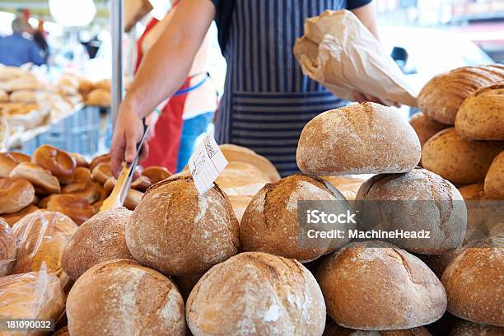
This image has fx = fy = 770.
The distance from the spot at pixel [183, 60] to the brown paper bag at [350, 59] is 0.5 m.
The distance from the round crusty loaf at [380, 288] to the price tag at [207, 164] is 0.3 m.
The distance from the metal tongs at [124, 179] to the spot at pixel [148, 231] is 0.6 m.
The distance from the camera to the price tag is 1.2 m.
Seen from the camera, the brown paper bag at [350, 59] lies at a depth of 1.9 m.
